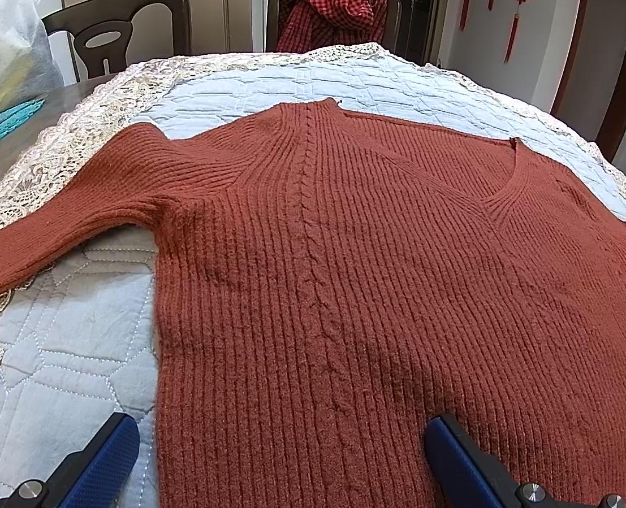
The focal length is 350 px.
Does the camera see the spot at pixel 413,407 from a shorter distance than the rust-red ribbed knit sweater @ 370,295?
yes
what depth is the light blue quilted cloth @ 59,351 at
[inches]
It's roughly 4.4 in from the lens.
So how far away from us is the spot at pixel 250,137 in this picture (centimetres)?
The depth is 23.5 cm.
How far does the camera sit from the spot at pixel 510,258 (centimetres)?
About 16.9 cm from the camera.
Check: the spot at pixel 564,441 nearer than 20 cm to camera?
yes
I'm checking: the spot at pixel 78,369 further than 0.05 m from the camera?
yes
